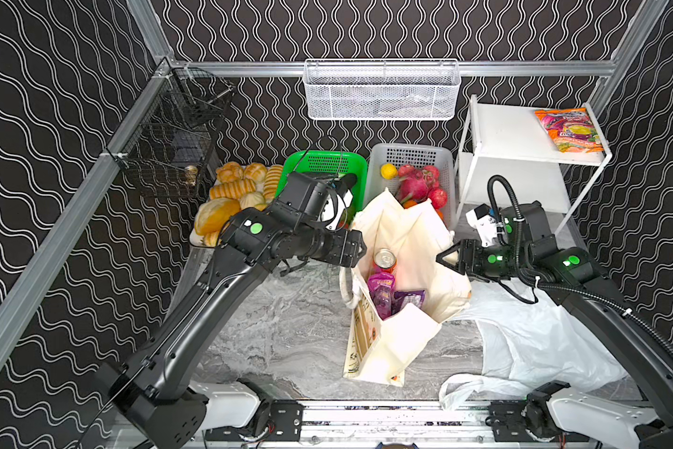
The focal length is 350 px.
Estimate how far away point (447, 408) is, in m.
0.76
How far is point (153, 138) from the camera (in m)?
0.90
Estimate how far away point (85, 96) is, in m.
0.67
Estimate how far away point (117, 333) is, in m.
0.77
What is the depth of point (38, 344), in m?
0.58
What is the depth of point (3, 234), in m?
0.52
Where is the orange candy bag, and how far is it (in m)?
(570, 130), 0.811 m
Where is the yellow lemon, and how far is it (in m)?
(388, 170), 1.176 m
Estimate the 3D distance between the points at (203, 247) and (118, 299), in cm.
28.8
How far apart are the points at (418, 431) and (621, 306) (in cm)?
49.8
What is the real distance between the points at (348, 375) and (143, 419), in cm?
51.1
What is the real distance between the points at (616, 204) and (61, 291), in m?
1.27
